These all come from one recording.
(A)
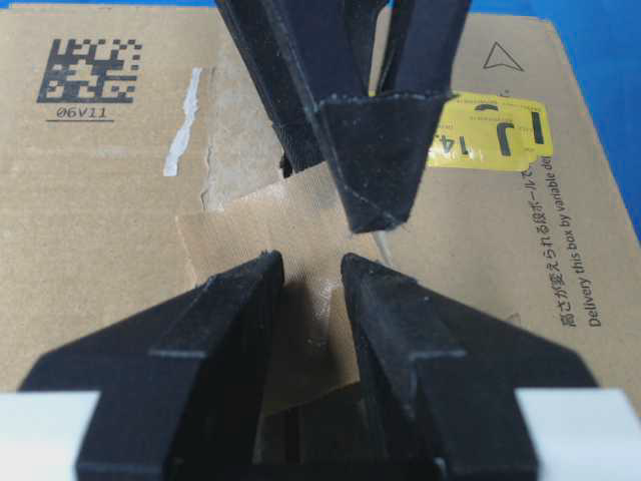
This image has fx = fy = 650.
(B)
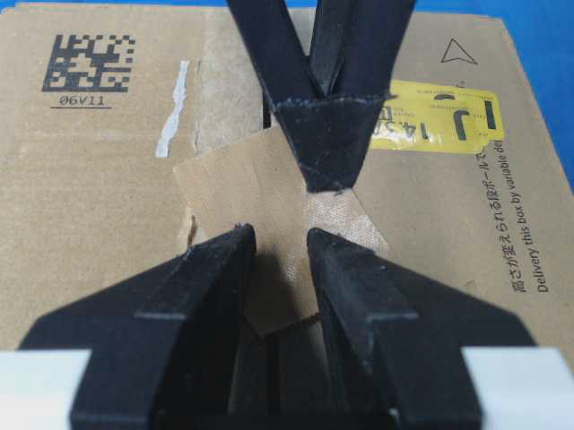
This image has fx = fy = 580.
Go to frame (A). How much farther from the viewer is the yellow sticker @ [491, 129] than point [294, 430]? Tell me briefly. 0.046 metres.
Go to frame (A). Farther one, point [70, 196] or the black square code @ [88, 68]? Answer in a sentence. The farther one is the black square code @ [88, 68].
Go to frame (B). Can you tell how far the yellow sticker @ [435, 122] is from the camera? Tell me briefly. Maybe 0.206 metres.
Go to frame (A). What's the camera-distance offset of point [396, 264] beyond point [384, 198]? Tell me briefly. About 0.061 metres further away.
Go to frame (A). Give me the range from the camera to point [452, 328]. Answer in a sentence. It's 0.095 metres away.
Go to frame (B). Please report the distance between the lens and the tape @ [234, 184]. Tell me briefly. About 0.184 metres.
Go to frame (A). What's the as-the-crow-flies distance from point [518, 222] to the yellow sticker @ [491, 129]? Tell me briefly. Approximately 0.036 metres.
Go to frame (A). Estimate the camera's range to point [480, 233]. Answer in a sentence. It's roughly 0.186 metres from the lens.
